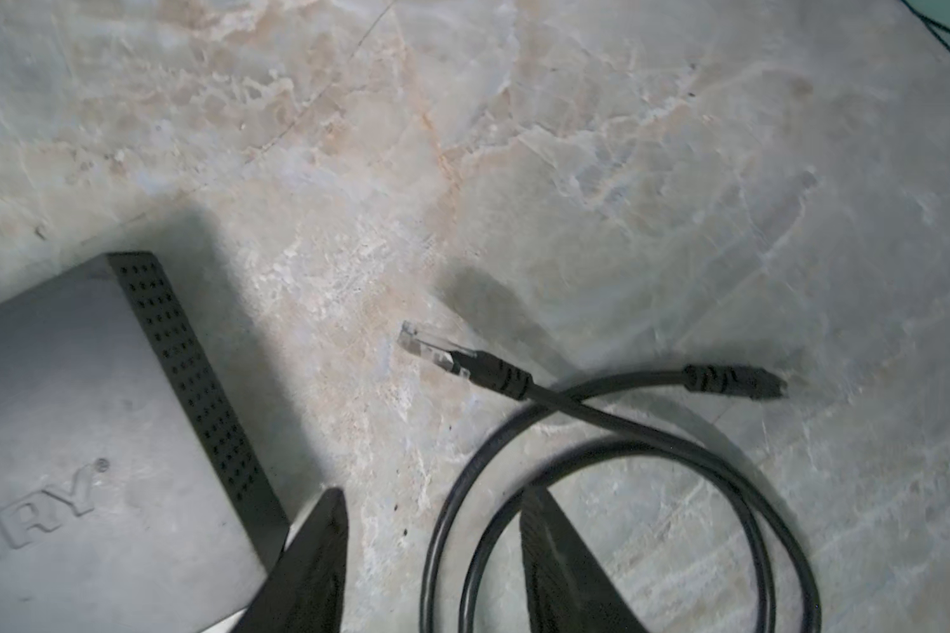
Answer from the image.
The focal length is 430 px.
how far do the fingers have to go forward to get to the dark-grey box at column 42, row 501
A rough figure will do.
Around 2 centimeters.
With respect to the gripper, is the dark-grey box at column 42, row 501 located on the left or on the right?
Left.
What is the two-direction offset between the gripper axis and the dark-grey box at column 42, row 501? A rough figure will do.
11 centimeters to the left; 2 centimeters down.
